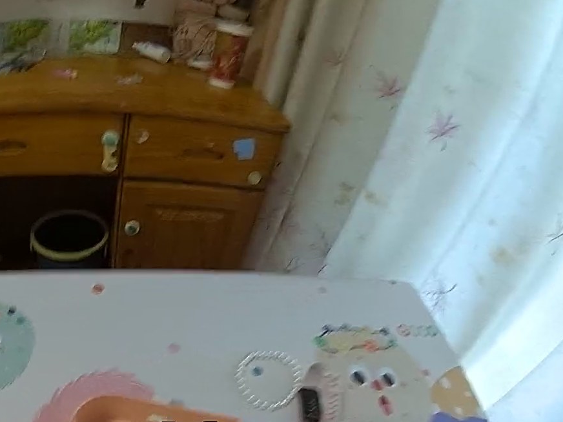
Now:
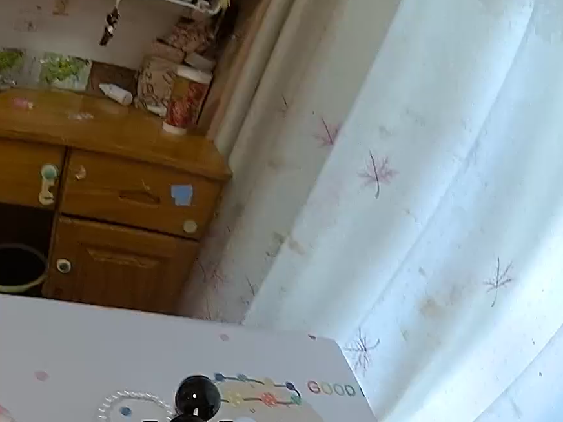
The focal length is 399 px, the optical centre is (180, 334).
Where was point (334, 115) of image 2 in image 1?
[392, 70]
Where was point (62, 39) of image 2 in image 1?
[86, 3]
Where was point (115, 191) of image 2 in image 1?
[178, 151]
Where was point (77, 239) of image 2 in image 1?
[144, 201]
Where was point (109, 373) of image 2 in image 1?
[234, 338]
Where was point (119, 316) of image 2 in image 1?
[228, 280]
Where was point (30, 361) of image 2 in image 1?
[159, 335]
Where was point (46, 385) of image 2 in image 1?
[180, 357]
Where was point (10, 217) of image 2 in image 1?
[60, 185]
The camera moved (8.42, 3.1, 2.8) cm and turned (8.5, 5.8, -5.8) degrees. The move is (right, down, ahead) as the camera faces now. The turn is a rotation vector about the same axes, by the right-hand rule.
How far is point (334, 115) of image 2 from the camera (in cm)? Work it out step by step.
Same point in image 1: (392, 70)
Lens distortion: too large to triangulate
Depth ≈ 50.0 cm
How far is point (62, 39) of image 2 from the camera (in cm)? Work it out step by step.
Same point in image 1: (86, 3)
Lens distortion: too large to triangulate
Depth ≈ 92.3 cm
